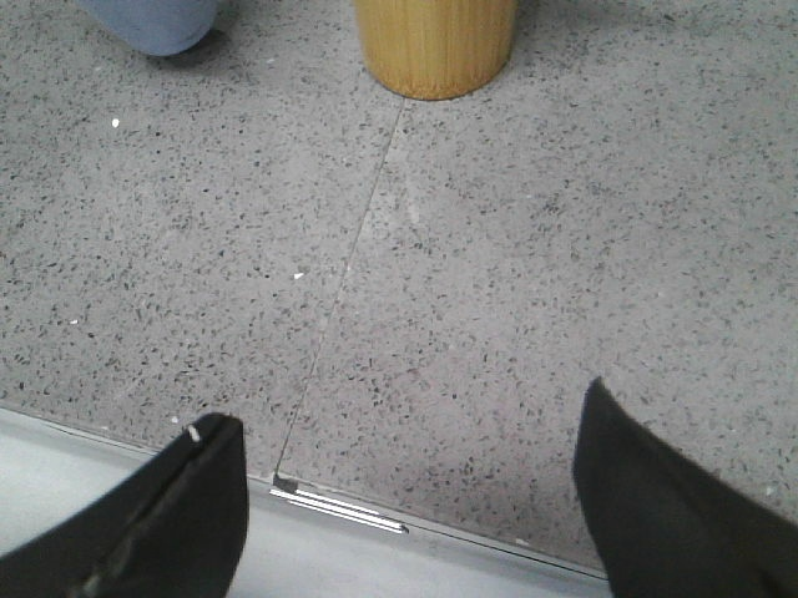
The fingertips will meet the bamboo holder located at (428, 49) after a gripper-frame move of 11mm right, 73mm up and 207mm forward.
